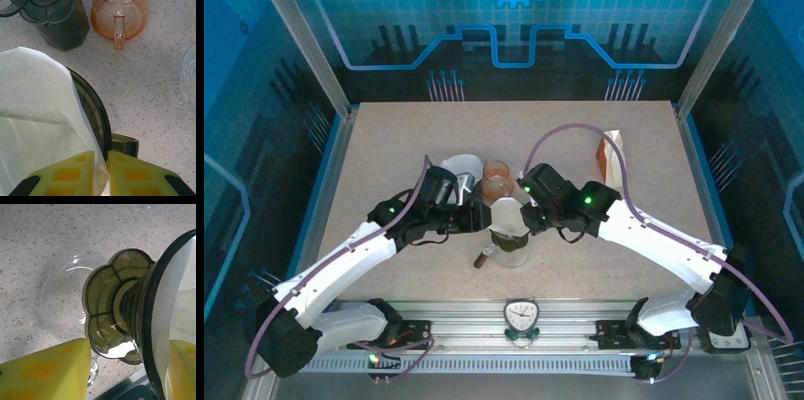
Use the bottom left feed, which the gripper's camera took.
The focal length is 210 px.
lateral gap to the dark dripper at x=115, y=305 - left: 0.4 in
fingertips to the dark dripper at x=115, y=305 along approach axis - 2.8 in
